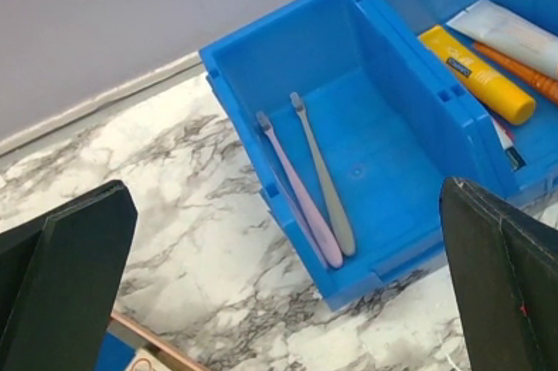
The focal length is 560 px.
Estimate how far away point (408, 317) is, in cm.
42.7
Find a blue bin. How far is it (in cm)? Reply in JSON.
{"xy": [394, 128], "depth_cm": 52.8}
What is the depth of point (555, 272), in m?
0.084
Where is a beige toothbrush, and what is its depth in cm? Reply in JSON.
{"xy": [340, 224], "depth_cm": 47.4}
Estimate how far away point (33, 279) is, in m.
0.095
